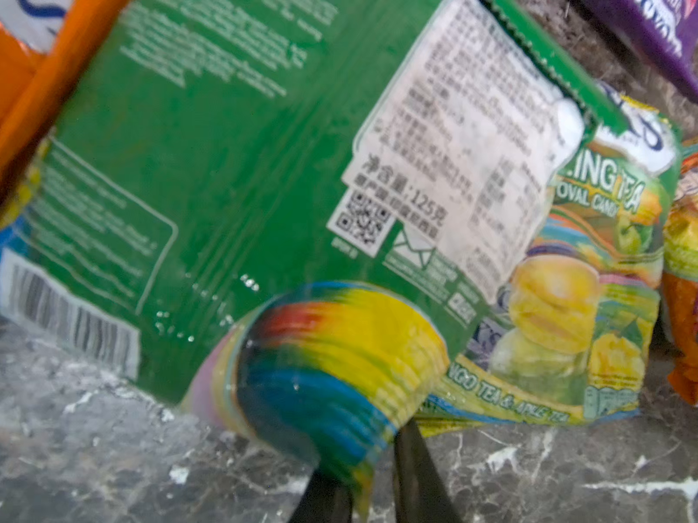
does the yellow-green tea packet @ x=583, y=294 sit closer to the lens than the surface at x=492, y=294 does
no
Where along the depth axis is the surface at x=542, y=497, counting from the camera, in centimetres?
14.2 centimetres
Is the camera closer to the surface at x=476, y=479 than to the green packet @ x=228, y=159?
no
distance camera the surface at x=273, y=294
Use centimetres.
6.2 centimetres
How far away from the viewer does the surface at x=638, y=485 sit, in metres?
0.159 metres
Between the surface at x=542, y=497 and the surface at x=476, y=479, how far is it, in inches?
1.8 inches
